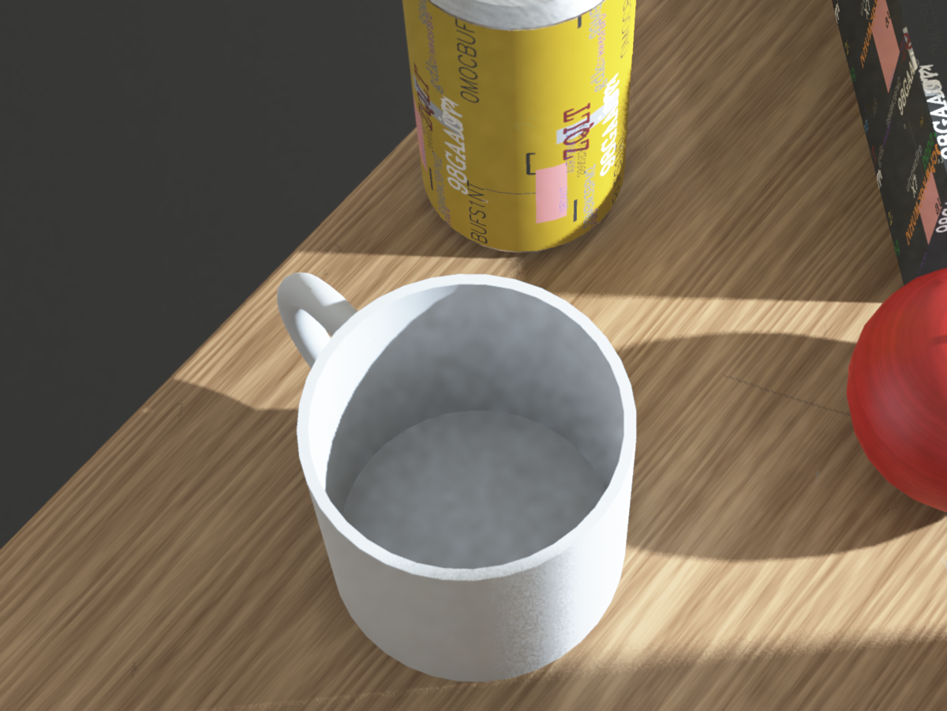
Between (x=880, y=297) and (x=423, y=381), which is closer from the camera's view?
(x=423, y=381)

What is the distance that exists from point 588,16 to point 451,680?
189 mm

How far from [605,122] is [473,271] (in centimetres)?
7.3

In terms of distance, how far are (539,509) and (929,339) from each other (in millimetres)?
123

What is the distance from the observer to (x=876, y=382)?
19.75 inches

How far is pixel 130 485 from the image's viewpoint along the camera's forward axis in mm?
550

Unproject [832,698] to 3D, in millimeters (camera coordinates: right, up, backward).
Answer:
(101, -96, -511)

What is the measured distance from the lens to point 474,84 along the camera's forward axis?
50.3cm

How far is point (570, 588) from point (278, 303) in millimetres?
119

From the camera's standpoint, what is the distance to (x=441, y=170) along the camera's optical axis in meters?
0.557

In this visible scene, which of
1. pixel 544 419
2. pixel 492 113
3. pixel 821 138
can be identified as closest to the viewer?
pixel 492 113

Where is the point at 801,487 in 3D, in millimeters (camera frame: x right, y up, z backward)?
(98, -39, -541)

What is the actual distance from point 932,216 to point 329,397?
18.5cm

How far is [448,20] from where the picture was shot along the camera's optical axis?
0.483 m

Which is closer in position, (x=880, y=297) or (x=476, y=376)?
(x=476, y=376)

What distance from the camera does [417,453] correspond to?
547 mm

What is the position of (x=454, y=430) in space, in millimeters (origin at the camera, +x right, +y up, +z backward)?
(-6, -23, -550)

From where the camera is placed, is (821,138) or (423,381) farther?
(821,138)

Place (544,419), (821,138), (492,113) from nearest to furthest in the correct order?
1. (492,113)
2. (544,419)
3. (821,138)

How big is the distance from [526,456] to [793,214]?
12.2cm

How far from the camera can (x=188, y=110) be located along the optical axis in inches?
57.17

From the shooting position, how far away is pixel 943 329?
0.492m

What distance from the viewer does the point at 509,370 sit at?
1.726 feet
